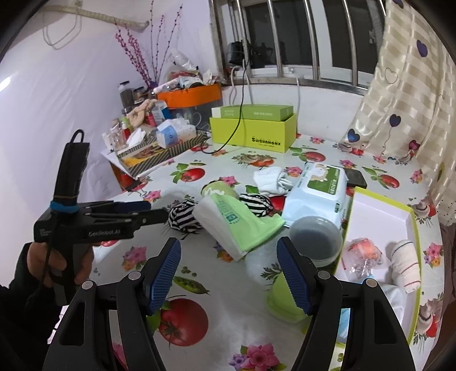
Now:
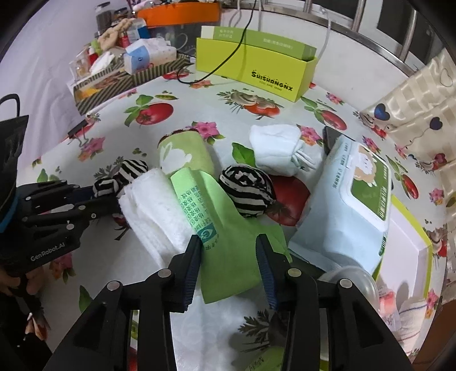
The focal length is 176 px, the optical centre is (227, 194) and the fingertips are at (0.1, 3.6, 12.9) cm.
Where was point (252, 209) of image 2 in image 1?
[258, 209]
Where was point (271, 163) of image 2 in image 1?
[266, 188]
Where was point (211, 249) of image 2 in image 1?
[235, 223]
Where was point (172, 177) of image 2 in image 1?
[212, 197]
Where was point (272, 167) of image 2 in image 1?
[268, 191]
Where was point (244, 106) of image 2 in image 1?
[250, 163]
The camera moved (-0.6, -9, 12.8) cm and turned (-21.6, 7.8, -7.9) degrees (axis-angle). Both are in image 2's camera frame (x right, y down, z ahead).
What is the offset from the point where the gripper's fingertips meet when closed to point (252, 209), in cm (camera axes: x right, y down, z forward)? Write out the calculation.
Match in image 1: (258, 209)
Lens distortion: small
With the camera's turn undone = (258, 209) rotated by (21.6, -7.8, 7.9) degrees = (236, 144)
Parallax in y = 144 − 209 = -65 px
Pixels from centre = 144 − 194 = -50 px
Depth = (focal length × move down − pixels from centre × move ahead) / parallax = (176 × (-9) − (-50) × 12.8) / (-65) = (-1584 − (-640)) / (-65) = -944 / (-65) = 14.5 cm
Right of the camera = (x − centre x) × depth / focal length = (252 − 227) × 14.5 / 176 = 2.1 cm
Down from the camera = (y − centre y) × depth / focal length = (209 − 194) × 14.5 / 176 = 1.2 cm
From the fingertips = (right, down, depth) − fingertips = (2.1, 1.2, 14.5) − (0.1, 3.6, 12.9) = (2.0, -2.4, 1.6) cm
If I closed now, would that point be between the fingertips? no
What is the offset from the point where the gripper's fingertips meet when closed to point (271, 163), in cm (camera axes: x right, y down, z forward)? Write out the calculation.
Match in image 1: (266, 188)
Lens distortion: small
With the camera's turn undone = (266, 188) rotated by (21.6, -7.8, 7.9) degrees = (249, 123)
Parallax in y = 123 − 163 = -40 px
Pixels from centre = 123 − 194 = -71 px
Depth = (focal length × move down − pixels from centre × move ahead) / parallax = (176 × (-9) − (-71) × 12.8) / (-40) = (-1584 − (-908.8)) / (-40) = -675.2 / (-40) = 16.9 cm
Right of the camera ≈ 4.3 cm
Down from the camera ≈ -3.1 cm
From the fingertips = (right, down, depth) − fingertips = (4.3, -3.1, 16.9) − (0.1, 3.6, 12.9) = (4.2, -6.7, 4.0) cm
If I closed now, would that point be between the fingertips? no
